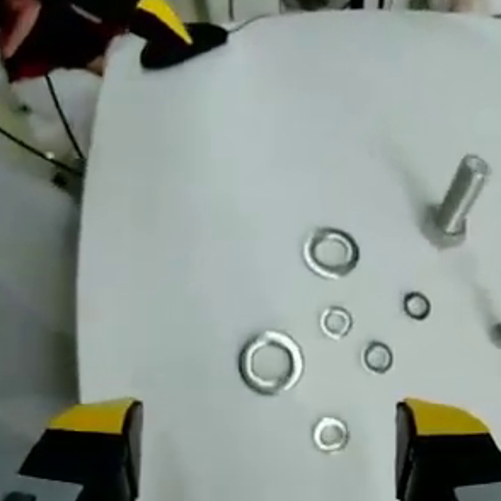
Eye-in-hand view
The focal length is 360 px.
More than 2 centimeters wide: is that true of the washer at (278, 341)?
(1) Yes
(2) No
Answer: (1)
What is the depth value of the washer at (278, 341)?
(1) 10.7 centimeters
(2) 35.9 centimeters
(3) 65.9 centimeters
(4) 19.6 centimeters
Answer: (4)
